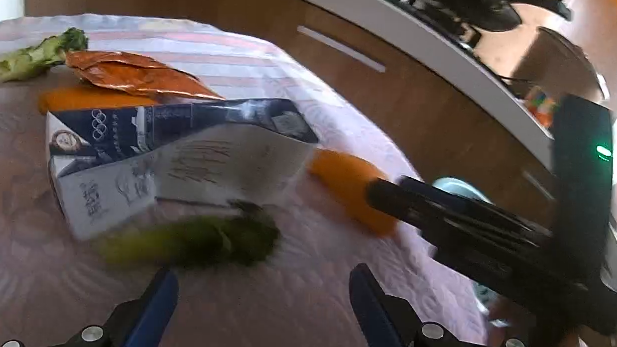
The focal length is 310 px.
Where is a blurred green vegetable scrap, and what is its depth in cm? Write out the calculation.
Position in the image: (193, 240)
Edges: (187, 216), (190, 268)
Span in the image = √((190 − 187)² + (268 − 216)²) = 52 px
Physical span ≈ 2.6 cm
Distance = focal length × physical span ÷ span in the image = 310 × 2.6 ÷ 52 = 15.5 cm
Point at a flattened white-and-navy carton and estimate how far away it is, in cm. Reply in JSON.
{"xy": [171, 159], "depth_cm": 13.3}
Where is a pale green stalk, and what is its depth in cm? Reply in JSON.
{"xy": [33, 56], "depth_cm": 15.8}
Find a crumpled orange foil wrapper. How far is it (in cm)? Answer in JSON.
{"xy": [138, 76], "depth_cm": 15.8}
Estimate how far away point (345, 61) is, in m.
0.43
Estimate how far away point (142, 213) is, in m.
0.15
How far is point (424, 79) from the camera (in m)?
0.41
